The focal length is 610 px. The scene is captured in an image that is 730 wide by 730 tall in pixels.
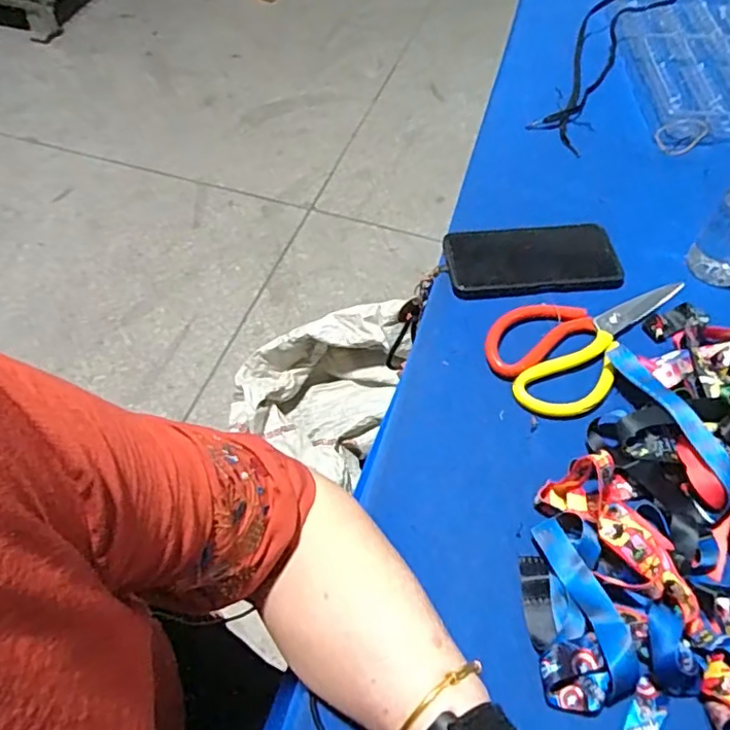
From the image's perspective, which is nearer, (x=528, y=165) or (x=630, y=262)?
(x=630, y=262)

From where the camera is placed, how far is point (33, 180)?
1.778 meters

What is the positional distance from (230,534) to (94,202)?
5.426 feet

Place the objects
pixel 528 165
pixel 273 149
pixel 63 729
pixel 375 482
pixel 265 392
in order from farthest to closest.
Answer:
pixel 273 149 → pixel 265 392 → pixel 528 165 → pixel 375 482 → pixel 63 729

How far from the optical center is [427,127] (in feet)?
6.581

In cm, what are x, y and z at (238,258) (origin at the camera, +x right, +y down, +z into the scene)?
(-33.1, -27.8, 163.2)

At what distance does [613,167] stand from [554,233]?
0.138 meters

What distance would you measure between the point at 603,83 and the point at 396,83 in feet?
5.074

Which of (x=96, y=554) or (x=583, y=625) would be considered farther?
(x=583, y=625)

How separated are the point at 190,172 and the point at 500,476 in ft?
5.325

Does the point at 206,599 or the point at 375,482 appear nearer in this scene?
the point at 206,599

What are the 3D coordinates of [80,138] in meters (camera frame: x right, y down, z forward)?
(-0.867, -0.692, 1.932)

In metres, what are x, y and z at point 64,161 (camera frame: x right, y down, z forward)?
(-0.874, -0.594, 1.842)

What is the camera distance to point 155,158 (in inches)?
73.63

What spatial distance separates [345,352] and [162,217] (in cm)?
94.0

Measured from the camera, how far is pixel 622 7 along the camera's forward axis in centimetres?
83.7

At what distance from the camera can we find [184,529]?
0.310m

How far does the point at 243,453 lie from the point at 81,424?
0.134 m

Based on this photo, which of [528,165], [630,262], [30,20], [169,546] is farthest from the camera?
[30,20]

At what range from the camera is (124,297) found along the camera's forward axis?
1.548 meters

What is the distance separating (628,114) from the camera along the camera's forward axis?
74.0 centimetres

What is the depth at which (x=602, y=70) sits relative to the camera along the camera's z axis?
794mm

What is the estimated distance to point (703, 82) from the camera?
777mm
